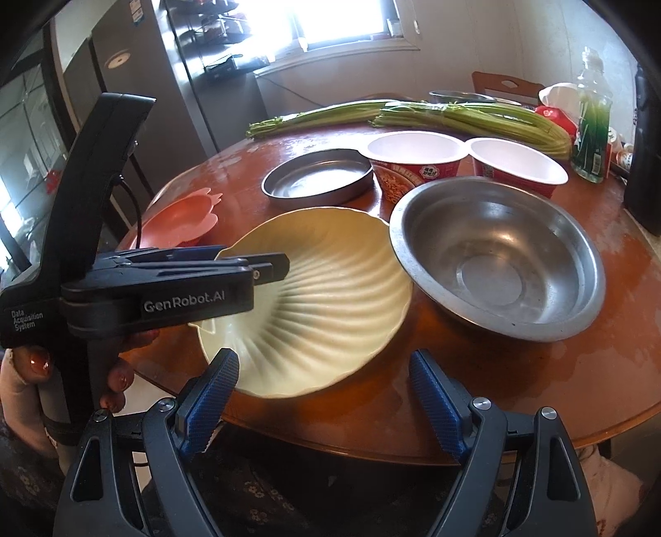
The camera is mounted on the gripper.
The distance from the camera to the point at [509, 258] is 15.5 cm.
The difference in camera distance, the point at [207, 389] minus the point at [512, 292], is -5.8 cm.
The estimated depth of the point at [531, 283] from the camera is 13.7 cm.
